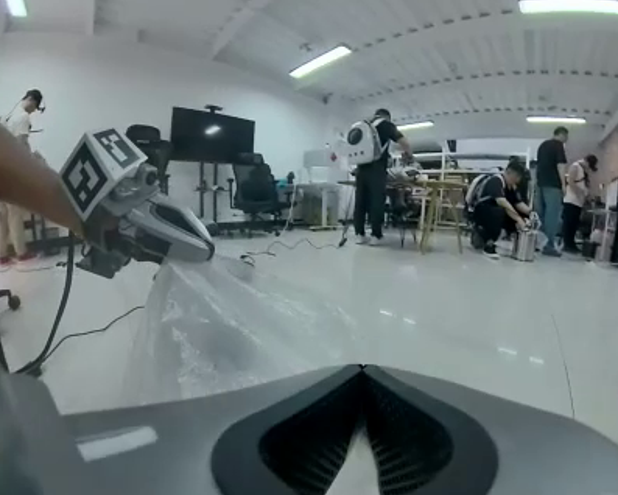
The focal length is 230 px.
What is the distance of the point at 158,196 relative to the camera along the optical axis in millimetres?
294

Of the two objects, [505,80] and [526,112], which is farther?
[526,112]

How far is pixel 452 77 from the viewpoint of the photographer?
3.10 m

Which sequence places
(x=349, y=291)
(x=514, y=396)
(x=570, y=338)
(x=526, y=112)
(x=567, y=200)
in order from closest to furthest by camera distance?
(x=514, y=396) < (x=570, y=338) < (x=349, y=291) < (x=567, y=200) < (x=526, y=112)

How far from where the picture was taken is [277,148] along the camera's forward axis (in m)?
4.24

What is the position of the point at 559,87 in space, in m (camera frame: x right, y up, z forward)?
(3.964, 2.849, 2.072)

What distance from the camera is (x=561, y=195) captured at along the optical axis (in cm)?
181.8

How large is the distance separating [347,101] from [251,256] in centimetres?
469.6

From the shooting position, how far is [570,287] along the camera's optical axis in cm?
95.8

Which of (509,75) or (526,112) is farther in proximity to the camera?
(526,112)

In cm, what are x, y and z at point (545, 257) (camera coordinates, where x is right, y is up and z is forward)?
(270.0, -9.6, 185.3)

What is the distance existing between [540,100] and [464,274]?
4569 millimetres

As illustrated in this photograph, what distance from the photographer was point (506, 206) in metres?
1.87

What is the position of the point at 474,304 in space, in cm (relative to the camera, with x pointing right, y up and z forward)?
(76.1, -27.0, 90.2)

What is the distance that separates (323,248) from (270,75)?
3613 millimetres

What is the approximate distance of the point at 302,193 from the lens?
459.1 centimetres

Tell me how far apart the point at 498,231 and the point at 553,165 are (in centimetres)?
126.4

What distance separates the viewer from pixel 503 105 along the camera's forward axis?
3.32 m

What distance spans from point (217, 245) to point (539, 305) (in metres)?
2.68

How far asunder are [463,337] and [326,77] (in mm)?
4815

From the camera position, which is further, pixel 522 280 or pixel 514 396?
pixel 522 280

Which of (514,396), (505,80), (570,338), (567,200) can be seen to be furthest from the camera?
(505,80)

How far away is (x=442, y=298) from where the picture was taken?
1.00m
